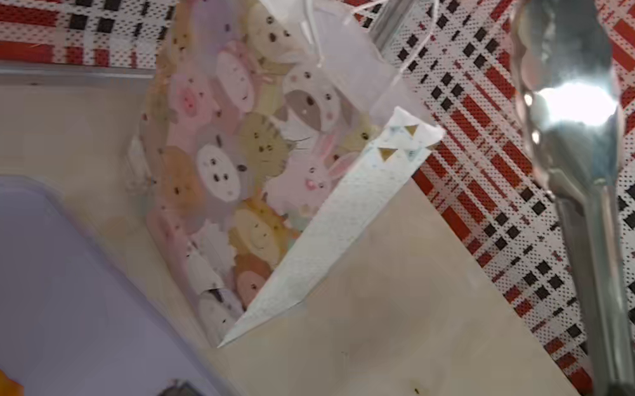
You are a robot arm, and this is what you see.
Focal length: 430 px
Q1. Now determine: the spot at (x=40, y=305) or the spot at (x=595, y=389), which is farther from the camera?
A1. the spot at (x=40, y=305)

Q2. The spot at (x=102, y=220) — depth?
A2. 46.8 cm

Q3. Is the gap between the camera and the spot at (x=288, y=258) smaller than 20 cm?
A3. no

